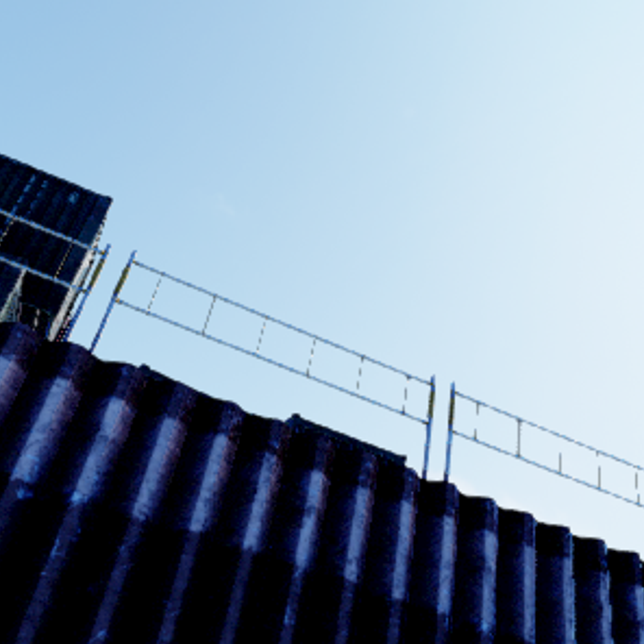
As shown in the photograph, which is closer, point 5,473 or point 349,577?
point 5,473

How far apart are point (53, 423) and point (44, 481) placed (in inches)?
18.6

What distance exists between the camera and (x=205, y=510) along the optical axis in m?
6.21

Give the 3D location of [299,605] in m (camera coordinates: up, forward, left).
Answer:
(-2.42, 6.26, 0.20)

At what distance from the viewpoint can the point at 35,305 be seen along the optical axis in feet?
37.5

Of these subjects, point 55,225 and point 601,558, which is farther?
point 55,225

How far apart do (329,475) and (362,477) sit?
0.32 m

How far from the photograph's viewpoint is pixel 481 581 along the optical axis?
281 inches

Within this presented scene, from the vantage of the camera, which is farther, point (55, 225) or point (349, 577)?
point (55, 225)

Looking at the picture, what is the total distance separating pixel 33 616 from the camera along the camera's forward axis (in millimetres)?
5341

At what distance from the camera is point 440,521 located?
7.24 m

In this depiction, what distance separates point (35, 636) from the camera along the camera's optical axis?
5321mm

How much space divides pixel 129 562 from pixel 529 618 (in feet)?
13.1

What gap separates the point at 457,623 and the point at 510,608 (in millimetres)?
635

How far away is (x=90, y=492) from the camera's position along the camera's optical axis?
5873 millimetres

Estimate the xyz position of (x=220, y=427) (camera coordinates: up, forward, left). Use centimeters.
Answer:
(-95, 658, 94)

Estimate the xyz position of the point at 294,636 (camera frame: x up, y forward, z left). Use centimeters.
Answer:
(-262, 616, 23)

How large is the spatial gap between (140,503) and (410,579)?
2727 millimetres

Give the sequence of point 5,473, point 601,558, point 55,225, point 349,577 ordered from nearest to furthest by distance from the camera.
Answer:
point 5,473, point 349,577, point 601,558, point 55,225

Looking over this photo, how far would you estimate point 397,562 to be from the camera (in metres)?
6.81

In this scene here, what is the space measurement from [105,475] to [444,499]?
3399 mm

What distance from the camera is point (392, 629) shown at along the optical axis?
6522 mm

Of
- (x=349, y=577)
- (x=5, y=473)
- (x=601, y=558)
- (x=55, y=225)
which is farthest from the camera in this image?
(x=55, y=225)
